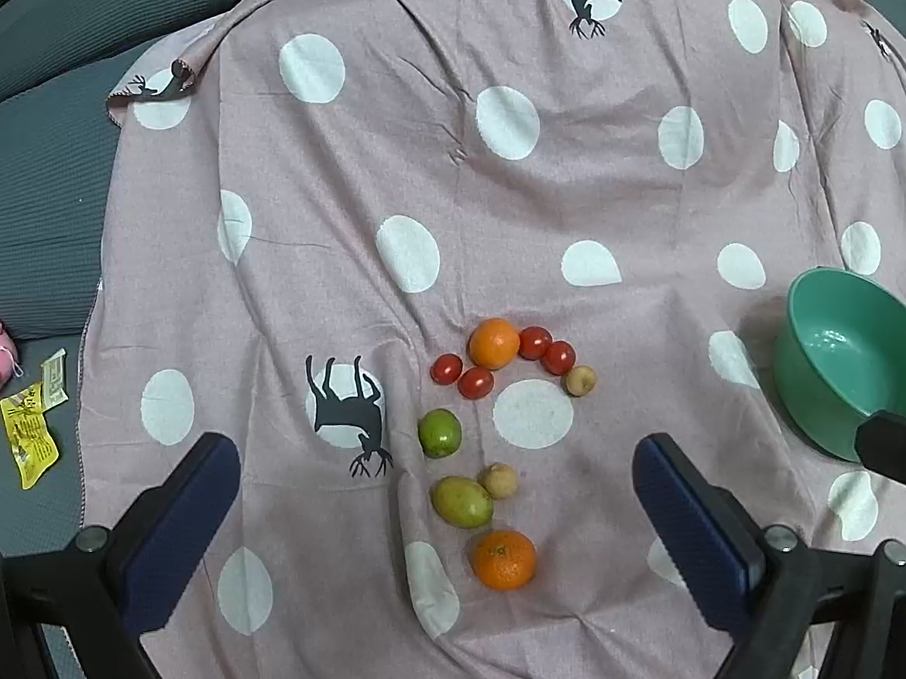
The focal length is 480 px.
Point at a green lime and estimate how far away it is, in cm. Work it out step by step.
Location: (438, 426)
Edge pixels: (432, 410), (447, 455)
Span in pixels = √((447 − 432)² + (455 − 410)²) = 47 px
Real span ≈ 3.8 cm
Depth = focal length × real span / span in pixels = 480 × 3.8 / 47 = 38.8 cm
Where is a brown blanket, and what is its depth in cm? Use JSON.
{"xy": [610, 140], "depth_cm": 44.1}
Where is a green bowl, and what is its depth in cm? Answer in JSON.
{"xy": [834, 339], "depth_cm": 38.4}
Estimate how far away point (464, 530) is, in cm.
31.2
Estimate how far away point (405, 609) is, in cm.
26.6
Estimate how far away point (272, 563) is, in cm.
28.7
